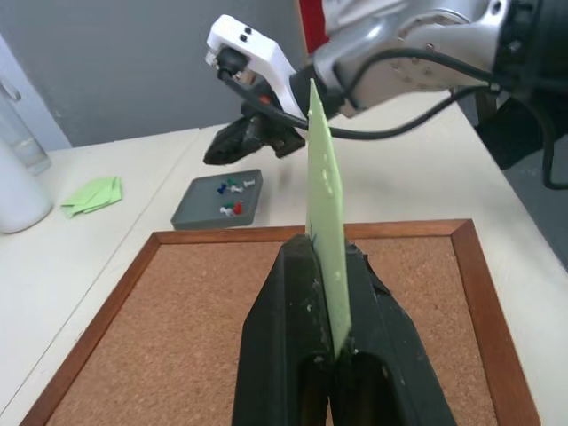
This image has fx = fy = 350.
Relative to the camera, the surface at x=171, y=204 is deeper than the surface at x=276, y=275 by 35.6 cm.
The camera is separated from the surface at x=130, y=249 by 37.0 cm.
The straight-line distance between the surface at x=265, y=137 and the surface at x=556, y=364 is 24.8 cm.
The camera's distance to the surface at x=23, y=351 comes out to 28.8 cm.
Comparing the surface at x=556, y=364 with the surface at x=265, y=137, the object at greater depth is the surface at x=265, y=137.
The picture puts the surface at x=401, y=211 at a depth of 30.9 cm.
